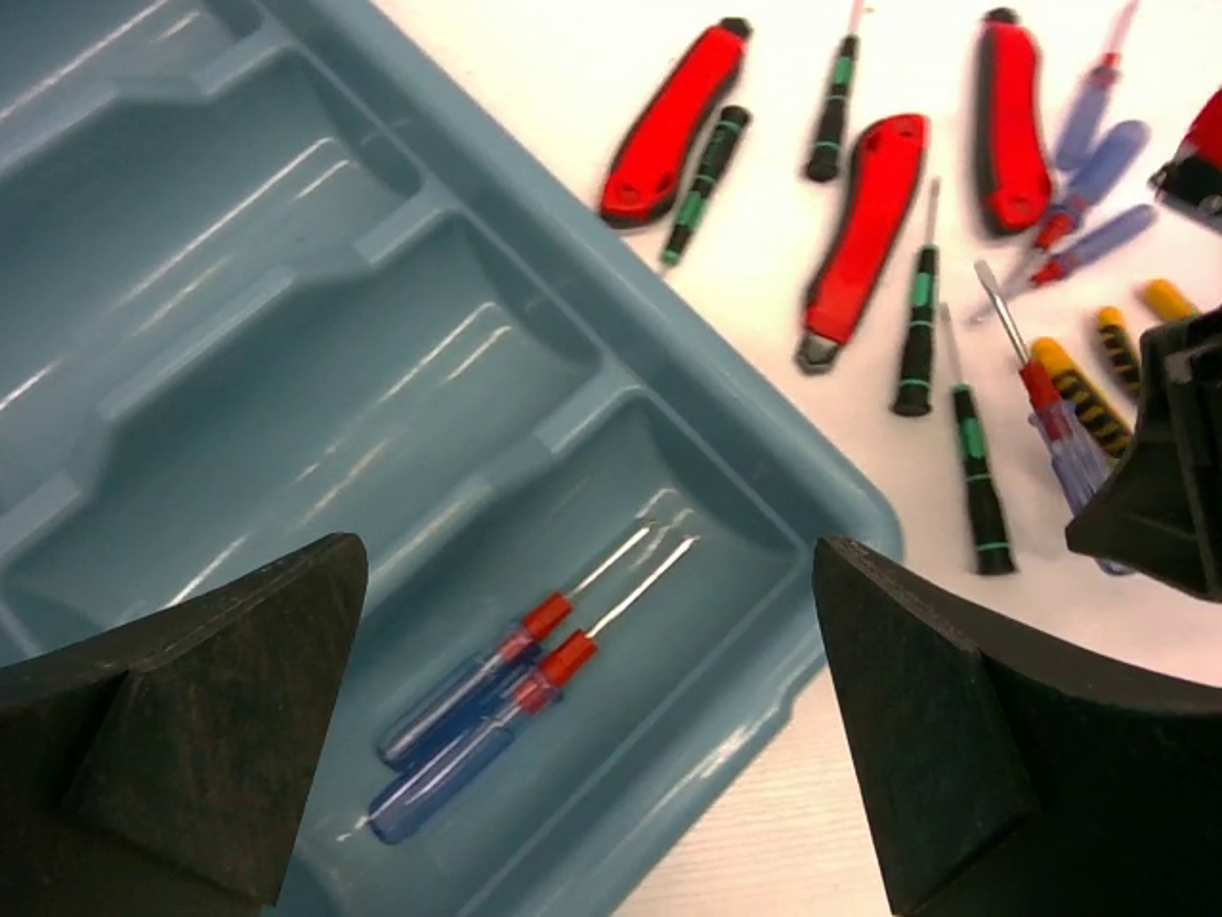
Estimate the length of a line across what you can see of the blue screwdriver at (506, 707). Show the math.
Physical size ≈ 18.3 cm
Opposite edges: (375, 831), (688, 537)
Size in the image = sqrt((688 - 375)^2 + (831 - 537)^2) = 429 px
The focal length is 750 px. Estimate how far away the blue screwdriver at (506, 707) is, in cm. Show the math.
Depth = focal length * physical size / size in the image = 750 * 18.3 / 429 = 32.0 cm
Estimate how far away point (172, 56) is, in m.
0.393
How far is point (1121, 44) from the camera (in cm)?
45.1
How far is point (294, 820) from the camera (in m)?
0.119
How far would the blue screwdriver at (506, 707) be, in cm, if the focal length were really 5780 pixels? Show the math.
Depth = focal length * physical size / size in the image = 5780 * 18.3 / 429 = 246.6 cm
